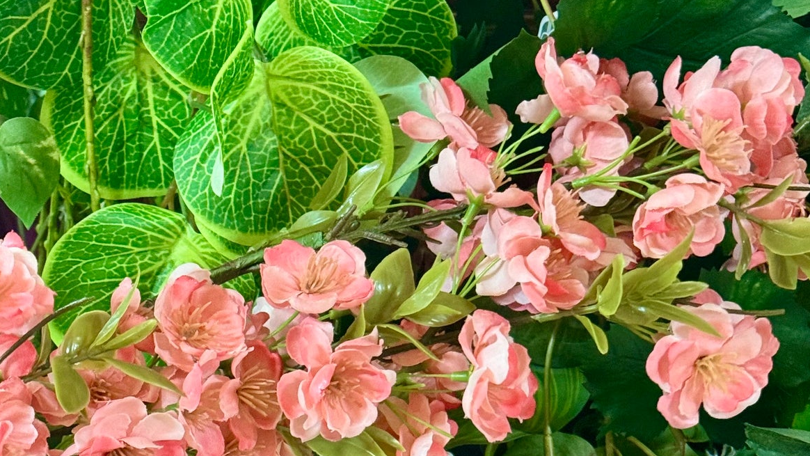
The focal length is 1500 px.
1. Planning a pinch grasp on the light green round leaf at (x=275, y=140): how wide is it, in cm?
8.0 cm
